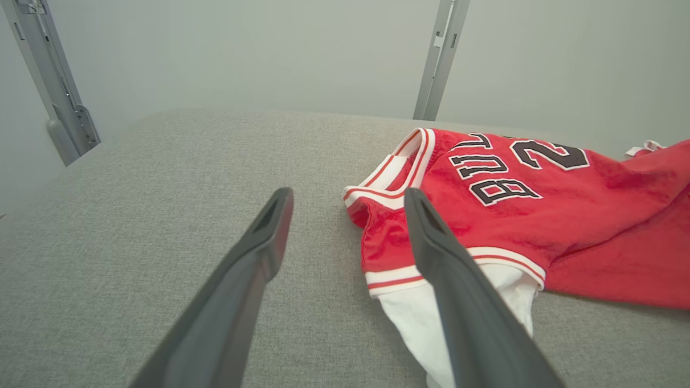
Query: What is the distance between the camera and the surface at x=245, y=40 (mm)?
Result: 689 millimeters
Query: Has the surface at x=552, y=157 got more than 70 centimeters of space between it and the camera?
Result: Nope
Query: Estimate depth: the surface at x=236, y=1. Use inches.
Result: 25.0 inches
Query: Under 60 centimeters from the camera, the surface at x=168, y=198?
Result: Yep
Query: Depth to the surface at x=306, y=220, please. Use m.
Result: 0.268 meters
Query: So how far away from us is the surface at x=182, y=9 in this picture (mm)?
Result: 634 millimeters
